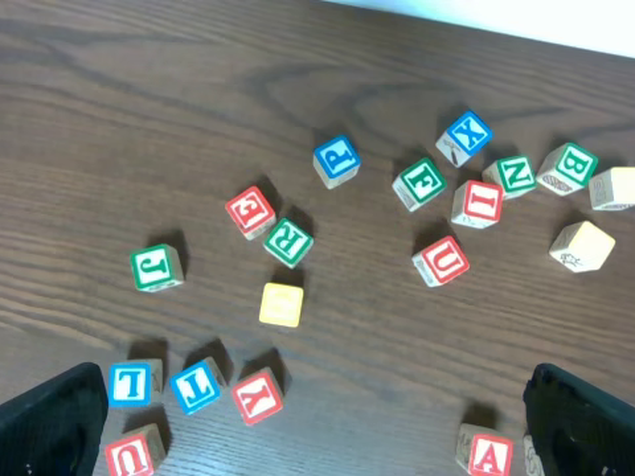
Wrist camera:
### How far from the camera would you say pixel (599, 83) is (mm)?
I'd say 405 millimetres.

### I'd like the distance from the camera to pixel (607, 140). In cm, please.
About 39.6 centimetres from the camera.

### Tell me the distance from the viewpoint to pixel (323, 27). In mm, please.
About 405 millimetres.

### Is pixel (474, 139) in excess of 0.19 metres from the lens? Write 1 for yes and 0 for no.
1

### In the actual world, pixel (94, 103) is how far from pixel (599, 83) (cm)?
Estimated: 47.0 centimetres.

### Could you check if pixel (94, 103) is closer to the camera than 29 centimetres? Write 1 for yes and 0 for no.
0

